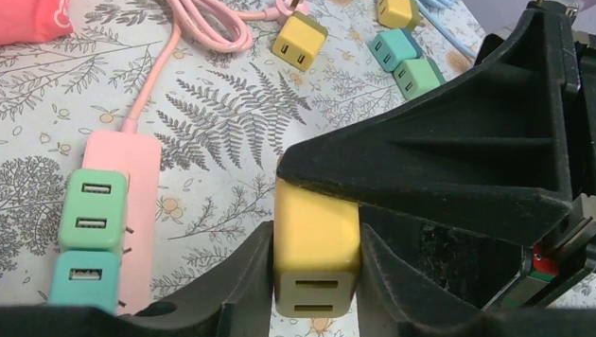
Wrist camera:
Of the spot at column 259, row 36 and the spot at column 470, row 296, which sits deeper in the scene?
the spot at column 259, row 36

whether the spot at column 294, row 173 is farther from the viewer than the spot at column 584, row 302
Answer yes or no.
no

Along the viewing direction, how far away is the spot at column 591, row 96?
roughly 13.5 cm

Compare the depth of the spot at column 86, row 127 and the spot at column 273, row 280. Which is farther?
the spot at column 86, row 127

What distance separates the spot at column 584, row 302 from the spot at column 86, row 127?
roughly 49.3 cm

